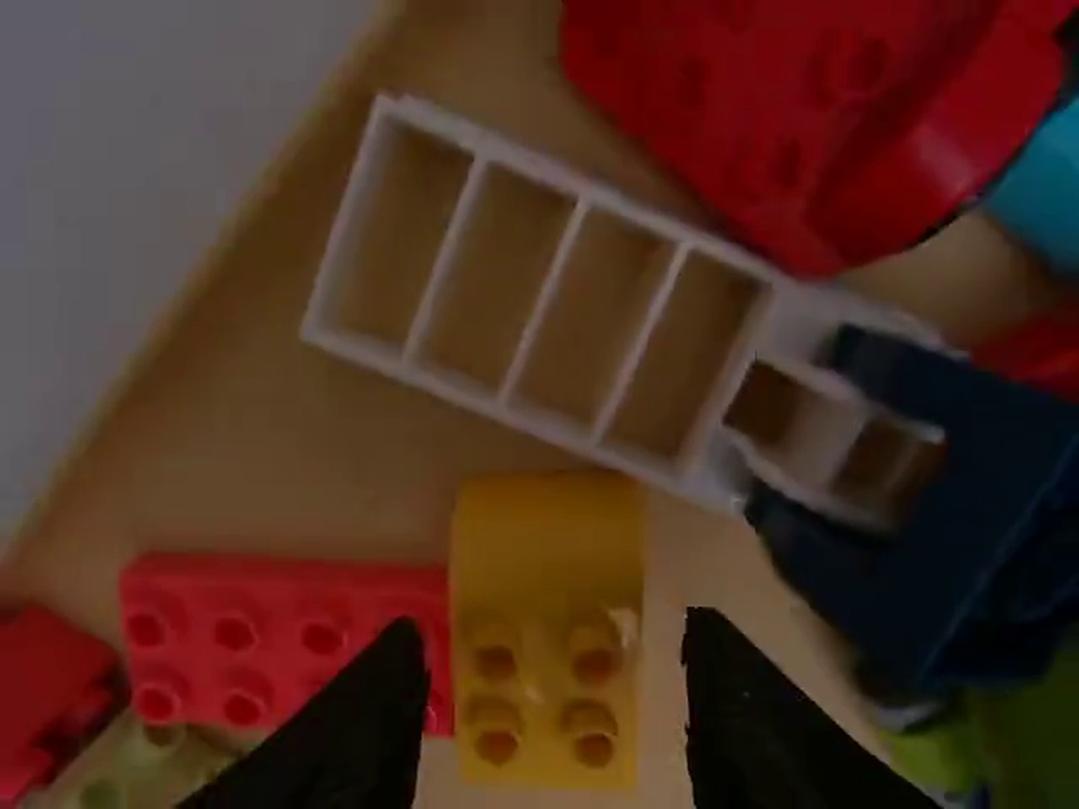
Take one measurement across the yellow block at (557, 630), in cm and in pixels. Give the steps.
Actual size ≈ 3.0 cm
Opposite edges: (454, 630), (638, 630)
Apparent size = 638 - 454 = 184 px
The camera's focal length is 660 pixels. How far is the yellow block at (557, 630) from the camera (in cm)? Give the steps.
Distance from the camera = focal length * actual size / apparent size = 660 * 3.0 / 184 = 10.8 cm
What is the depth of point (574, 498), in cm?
11.2
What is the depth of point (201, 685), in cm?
12.2
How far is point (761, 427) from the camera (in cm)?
10.8
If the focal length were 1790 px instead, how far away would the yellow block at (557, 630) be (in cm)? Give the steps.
Distance from the camera = focal length * actual size / apparent size = 1790 * 3.0 / 184 = 29.2 cm
